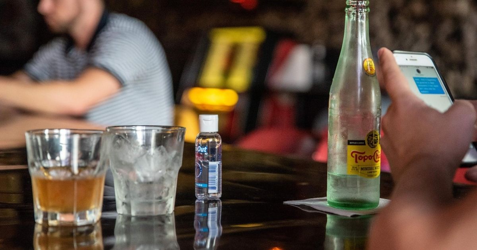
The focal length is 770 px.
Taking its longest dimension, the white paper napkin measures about 12 cm.
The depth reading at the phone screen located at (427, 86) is 107 cm.
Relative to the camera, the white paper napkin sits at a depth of 89 cm.
